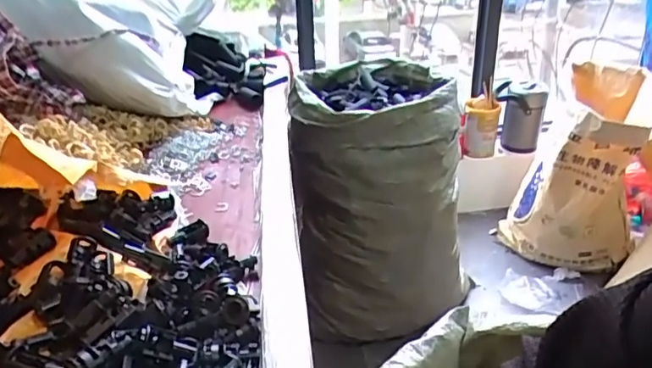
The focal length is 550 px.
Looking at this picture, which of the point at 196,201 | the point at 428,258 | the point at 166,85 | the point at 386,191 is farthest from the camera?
the point at 428,258

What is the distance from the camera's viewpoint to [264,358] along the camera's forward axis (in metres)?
0.50

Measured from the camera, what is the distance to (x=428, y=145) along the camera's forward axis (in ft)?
3.67

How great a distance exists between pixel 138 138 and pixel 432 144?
1.868ft

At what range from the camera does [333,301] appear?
1.37 m

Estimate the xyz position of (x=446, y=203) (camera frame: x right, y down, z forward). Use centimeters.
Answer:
(26.4, 4.2, 119.9)

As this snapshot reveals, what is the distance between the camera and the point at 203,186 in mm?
851

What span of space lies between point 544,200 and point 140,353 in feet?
4.14

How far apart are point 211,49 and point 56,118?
1.575 ft

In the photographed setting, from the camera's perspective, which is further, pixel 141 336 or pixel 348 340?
pixel 348 340

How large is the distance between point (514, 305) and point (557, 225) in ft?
0.86

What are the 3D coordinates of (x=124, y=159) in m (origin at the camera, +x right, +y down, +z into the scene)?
(-0.330, -0.040, 0.898)

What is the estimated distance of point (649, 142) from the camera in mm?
1342

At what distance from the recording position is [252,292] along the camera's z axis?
24.15 inches

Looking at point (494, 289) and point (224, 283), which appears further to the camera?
point (494, 289)

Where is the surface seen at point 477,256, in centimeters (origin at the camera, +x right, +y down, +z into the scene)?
(47.9, 23.0, 173.6)

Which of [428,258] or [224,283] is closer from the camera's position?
[224,283]

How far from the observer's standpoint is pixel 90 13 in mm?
1013

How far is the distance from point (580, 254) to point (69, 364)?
1.45 metres

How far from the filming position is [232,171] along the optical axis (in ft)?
2.92

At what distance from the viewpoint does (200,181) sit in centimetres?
86.1

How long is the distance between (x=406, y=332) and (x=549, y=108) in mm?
890

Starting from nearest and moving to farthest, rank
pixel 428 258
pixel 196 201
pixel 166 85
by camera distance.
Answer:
pixel 196 201
pixel 166 85
pixel 428 258
